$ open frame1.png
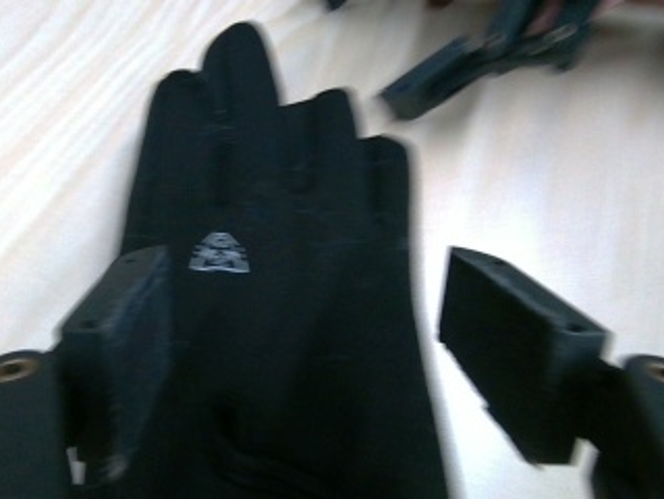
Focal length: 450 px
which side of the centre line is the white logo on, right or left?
left

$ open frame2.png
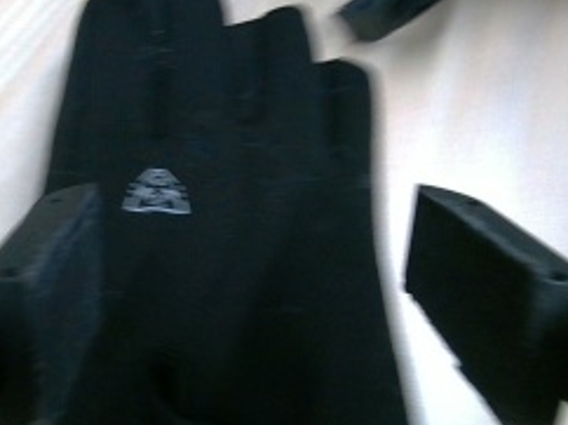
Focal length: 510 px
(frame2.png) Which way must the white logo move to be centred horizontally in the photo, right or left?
right

